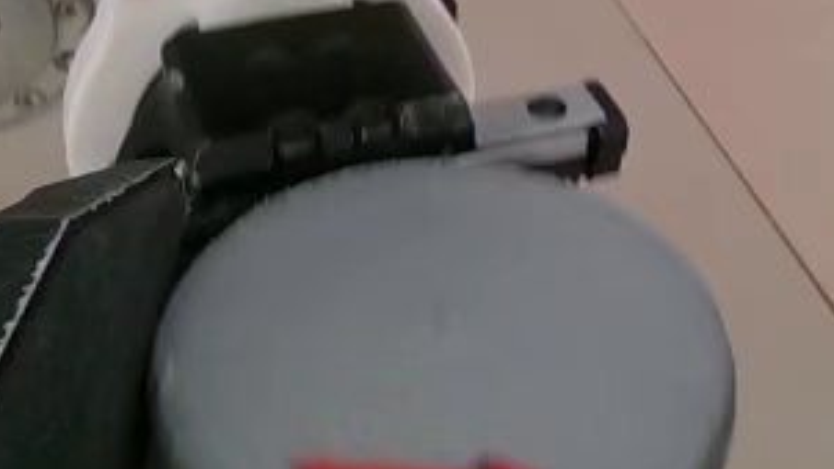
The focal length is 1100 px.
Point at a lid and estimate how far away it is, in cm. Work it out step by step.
Pixel: (445, 409)
Endpoints: (158, 387), (729, 422)
Span in pixels = √((729 - 158)² + (422 - 387)²) = 572 px
Physical span ≈ 4.5 cm
Distance from the camera = focal length · physical span / span in pixels = 1100 · 4.5 / 572 = 8.7 cm
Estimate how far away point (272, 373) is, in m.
0.09
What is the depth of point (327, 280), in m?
0.10
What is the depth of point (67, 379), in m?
0.07
